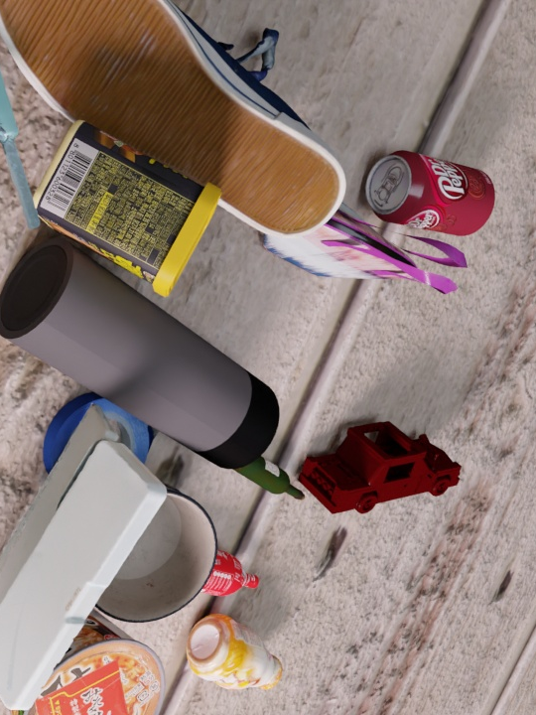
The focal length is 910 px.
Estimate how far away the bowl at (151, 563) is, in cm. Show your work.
Edges: (196, 501), (123, 621)
Actual size ≈ 11.6 cm
Size in pixels = sqrt((196 - 123)^2 + (621 - 501)^2) = 140 px
Distance = focal length * actual size / size in pixels = 910 * 11.6 / 140 = 75.4 cm
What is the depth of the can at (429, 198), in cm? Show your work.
Edges: (365, 179), (494, 206)
Actual size ≈ 11.9 cm
Size in pixels = sqrt((494 - 365)^2 + (206 - 179)^2) = 132 px
Distance = focal length * actual size / size in pixels = 910 * 11.9 / 132 = 82.0 cm
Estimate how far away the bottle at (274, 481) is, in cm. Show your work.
Edges: (248, 463), (303, 498)
Actual size ≈ 6.1 cm
Size in pixels = sqrt((303 - 248)^2 + (498 - 463)^2) = 65 px
Distance = focal length * actual size / size in pixels = 910 * 6.1 / 65 = 85.4 cm
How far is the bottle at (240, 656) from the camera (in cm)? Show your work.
Edges: (189, 632), (276, 684)
Actual size ≈ 9.9 cm
Size in pixels = sqrt((276 - 189)^2 + (684 - 632)^2) = 101 px
Distance = focal length * actual size / size in pixels = 910 * 9.9 / 101 = 89.2 cm
